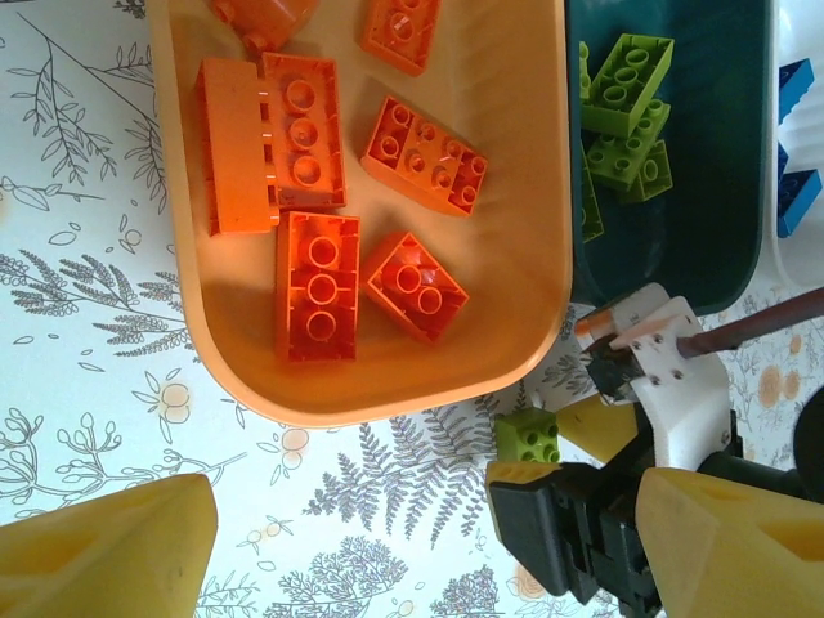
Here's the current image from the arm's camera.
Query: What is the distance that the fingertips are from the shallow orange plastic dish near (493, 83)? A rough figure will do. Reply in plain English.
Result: Distance from the fingertips to the shallow orange plastic dish: 218 millimetres.
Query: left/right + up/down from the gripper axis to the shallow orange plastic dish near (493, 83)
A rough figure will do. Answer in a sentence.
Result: It's 36 millimetres right and 65 millimetres up.
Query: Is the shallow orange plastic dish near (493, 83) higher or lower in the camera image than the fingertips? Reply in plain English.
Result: In the camera image, the shallow orange plastic dish near (493, 83) appears higher than the fingertips.
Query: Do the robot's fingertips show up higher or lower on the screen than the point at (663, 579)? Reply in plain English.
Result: In the frame, the robot's fingertips appear higher than the point at (663, 579).
